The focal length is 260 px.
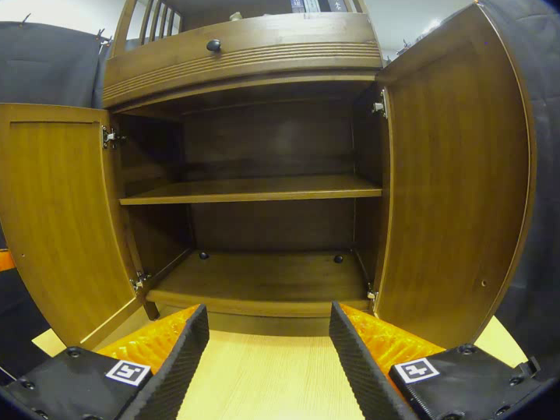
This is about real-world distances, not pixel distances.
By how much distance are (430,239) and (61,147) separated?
0.557 m

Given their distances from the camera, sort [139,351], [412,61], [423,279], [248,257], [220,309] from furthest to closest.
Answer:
[248,257]
[220,309]
[423,279]
[412,61]
[139,351]

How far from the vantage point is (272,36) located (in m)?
0.323

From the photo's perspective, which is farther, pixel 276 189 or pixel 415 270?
pixel 276 189

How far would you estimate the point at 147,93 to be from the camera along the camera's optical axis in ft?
1.195

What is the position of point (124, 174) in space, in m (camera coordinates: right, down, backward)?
(-0.331, -0.083, -0.452)

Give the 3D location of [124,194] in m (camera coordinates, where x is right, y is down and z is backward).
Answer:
(-0.329, -0.036, -0.454)

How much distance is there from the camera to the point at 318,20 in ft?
1.012

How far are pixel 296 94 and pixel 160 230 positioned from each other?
19.94 inches

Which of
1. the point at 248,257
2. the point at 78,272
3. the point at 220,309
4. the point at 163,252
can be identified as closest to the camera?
the point at 78,272

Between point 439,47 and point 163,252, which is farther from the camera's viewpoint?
point 163,252

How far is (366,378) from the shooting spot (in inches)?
3.00

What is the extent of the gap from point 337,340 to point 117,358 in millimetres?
117

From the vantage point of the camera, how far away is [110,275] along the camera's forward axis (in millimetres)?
402

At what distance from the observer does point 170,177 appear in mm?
646

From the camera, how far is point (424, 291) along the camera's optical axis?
252mm

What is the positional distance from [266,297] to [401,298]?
30.6cm

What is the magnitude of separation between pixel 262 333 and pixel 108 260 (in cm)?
39.9

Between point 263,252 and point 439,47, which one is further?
point 263,252

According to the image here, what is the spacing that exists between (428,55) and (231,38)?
325 millimetres

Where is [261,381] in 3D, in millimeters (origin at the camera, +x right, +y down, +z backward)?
(-31, 385, -383)

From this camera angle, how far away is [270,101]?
24.45 inches

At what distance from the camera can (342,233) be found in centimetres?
75.5
